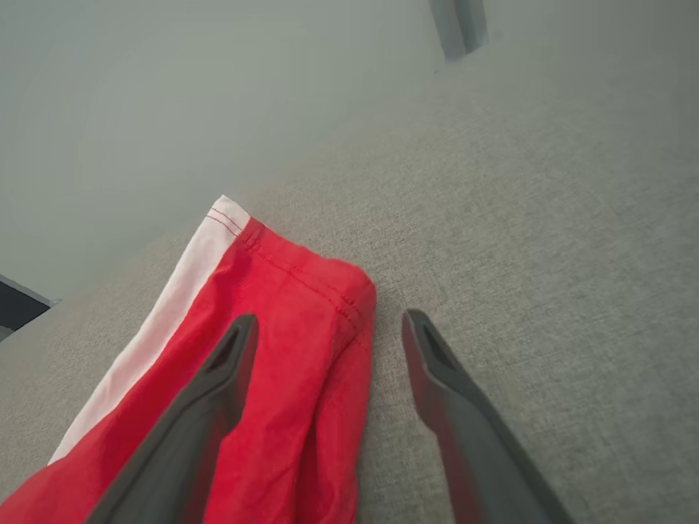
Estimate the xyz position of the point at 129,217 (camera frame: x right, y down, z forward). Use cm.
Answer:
(-41.6, -8.5, 66.4)

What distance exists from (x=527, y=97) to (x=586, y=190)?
90mm

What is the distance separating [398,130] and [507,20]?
1.348 ft

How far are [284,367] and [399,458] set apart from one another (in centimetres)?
5.9

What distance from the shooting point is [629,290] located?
12.6 centimetres

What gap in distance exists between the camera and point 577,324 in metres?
0.125

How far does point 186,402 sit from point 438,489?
85 mm

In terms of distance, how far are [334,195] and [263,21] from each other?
382mm

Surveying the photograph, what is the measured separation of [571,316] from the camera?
0.128 meters

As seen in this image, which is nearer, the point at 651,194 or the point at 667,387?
the point at 667,387

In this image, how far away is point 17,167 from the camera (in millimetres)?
569

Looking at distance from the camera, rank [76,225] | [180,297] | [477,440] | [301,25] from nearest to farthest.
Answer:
[477,440] → [180,297] → [301,25] → [76,225]

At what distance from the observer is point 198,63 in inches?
20.23

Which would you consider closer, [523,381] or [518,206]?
[523,381]

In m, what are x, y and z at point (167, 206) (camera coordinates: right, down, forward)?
(-0.340, -0.104, 0.660)

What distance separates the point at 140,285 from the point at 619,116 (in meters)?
0.343

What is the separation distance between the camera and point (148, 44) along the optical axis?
0.489 meters

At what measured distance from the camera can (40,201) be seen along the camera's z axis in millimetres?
617

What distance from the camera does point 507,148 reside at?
199mm

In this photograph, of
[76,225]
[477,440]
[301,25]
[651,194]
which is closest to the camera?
[477,440]

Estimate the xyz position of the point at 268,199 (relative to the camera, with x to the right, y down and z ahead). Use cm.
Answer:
(-6.6, -5.0, 29.3)

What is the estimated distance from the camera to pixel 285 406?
0.135m
